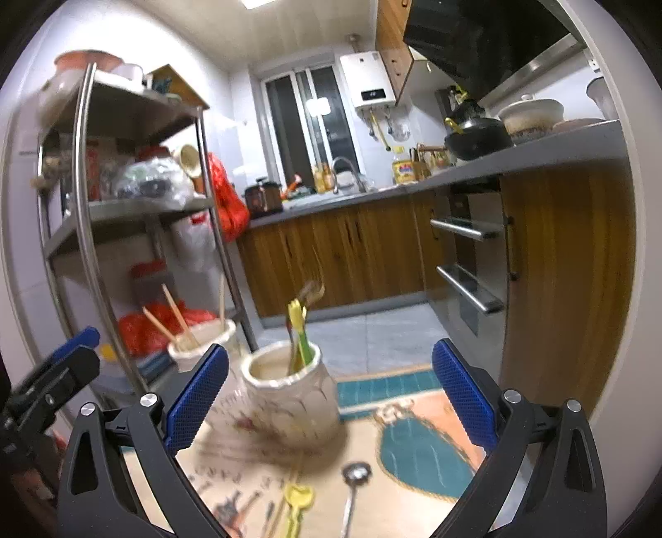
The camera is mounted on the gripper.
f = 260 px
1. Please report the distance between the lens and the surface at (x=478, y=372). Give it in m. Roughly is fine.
The range from the camera to the surface at (x=478, y=372) is 0.08 metres.
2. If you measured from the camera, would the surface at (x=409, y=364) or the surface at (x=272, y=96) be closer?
Between the surface at (x=409, y=364) and the surface at (x=272, y=96), the one that comes first in depth is the surface at (x=409, y=364).
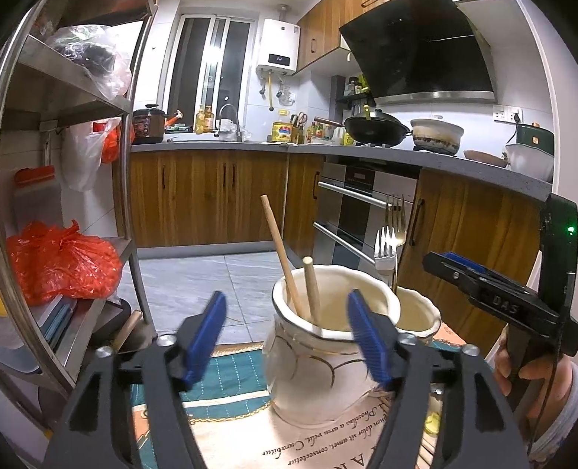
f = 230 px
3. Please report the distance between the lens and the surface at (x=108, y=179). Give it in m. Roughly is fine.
The range from the camera to the surface at (x=108, y=179) is 1.07 metres.
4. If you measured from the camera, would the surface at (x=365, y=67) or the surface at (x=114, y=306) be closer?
Between the surface at (x=365, y=67) and the surface at (x=114, y=306), the one that comes first in depth is the surface at (x=114, y=306).
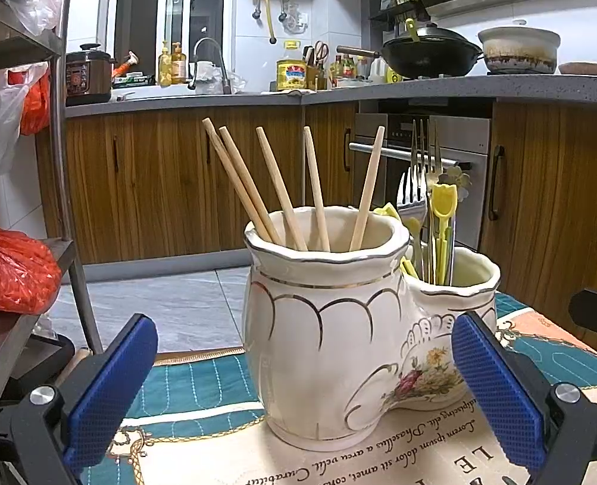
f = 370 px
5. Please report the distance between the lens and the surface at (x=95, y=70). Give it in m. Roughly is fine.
The range from the camera to the surface at (x=95, y=70) is 1.33 metres.
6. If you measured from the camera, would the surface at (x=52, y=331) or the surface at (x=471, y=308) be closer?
Between the surface at (x=52, y=331) and the surface at (x=471, y=308), the one that comes first in depth is the surface at (x=471, y=308).
